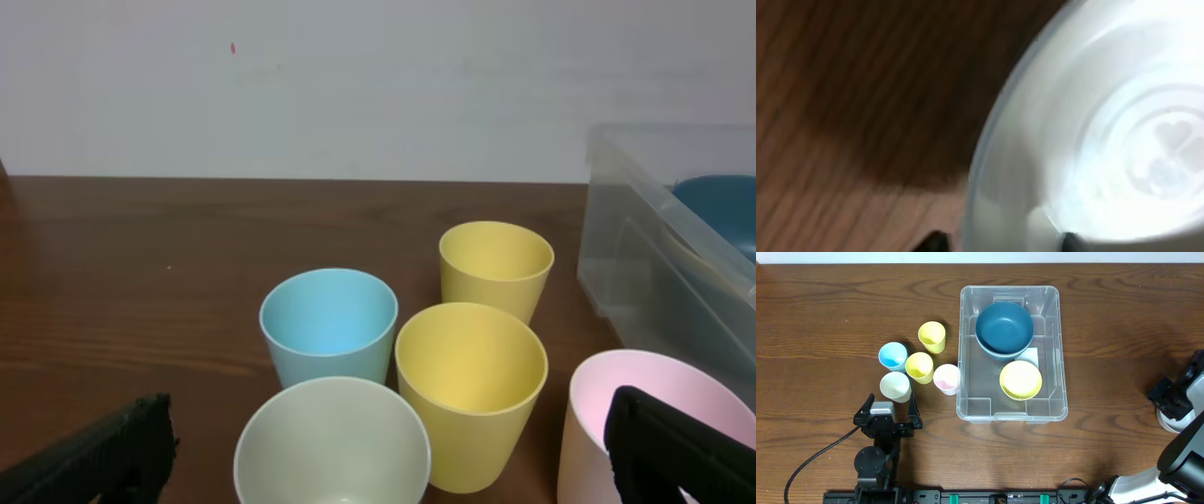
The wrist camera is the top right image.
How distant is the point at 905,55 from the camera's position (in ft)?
0.33

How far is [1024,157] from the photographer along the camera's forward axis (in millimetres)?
101

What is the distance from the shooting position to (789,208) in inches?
4.58

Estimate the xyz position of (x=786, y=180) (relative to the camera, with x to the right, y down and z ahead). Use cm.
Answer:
(-6.1, 1.7, 11.4)

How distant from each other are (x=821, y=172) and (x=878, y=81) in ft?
0.12

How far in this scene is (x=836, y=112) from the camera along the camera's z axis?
0.11 m

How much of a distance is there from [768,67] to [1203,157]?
130 millimetres

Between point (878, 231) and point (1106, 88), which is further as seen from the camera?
point (878, 231)

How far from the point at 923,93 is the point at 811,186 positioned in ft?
0.16

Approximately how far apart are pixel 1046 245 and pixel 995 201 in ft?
0.07

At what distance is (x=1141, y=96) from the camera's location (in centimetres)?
9.7

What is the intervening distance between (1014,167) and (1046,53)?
3.3 cm

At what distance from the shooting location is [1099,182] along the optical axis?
0.10 meters

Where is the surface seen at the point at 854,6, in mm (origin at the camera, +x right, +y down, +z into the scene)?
(-34, -33, 98)

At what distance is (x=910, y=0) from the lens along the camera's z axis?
0.10 meters

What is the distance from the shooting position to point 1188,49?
9.3cm

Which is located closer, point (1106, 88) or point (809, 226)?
point (1106, 88)

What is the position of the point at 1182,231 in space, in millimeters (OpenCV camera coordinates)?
(65, 34, 109)

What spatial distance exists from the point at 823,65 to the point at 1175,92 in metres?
0.10

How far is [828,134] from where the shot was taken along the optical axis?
109 millimetres
